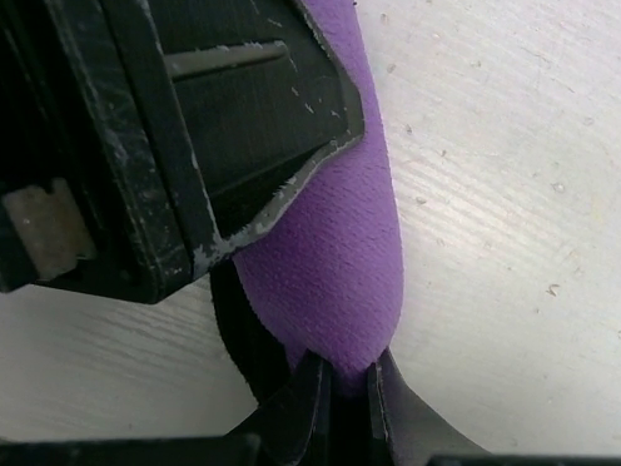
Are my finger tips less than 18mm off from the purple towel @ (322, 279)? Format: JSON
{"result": false}
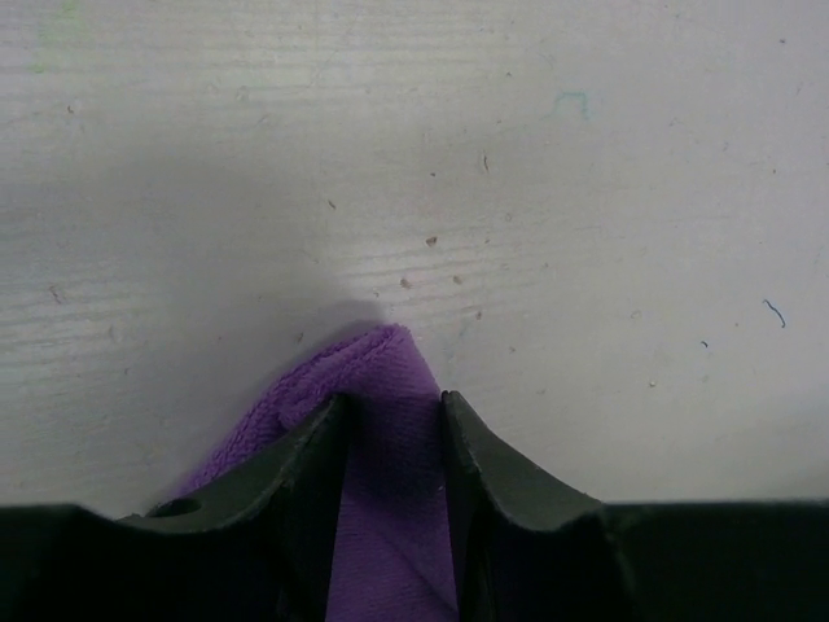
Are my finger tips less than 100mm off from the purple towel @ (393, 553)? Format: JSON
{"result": true}
